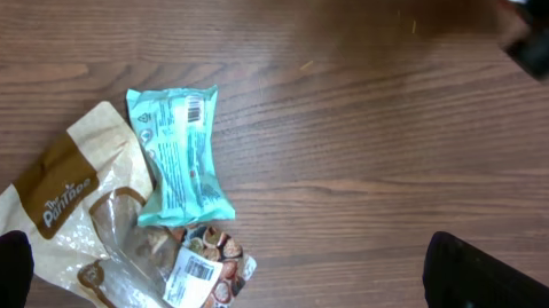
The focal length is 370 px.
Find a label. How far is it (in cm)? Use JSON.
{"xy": [194, 276], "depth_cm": 30.7}
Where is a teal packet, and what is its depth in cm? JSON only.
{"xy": [171, 113], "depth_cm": 33.5}
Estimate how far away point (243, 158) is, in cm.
36.8
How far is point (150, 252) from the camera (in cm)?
32.2
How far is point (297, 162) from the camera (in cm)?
37.6
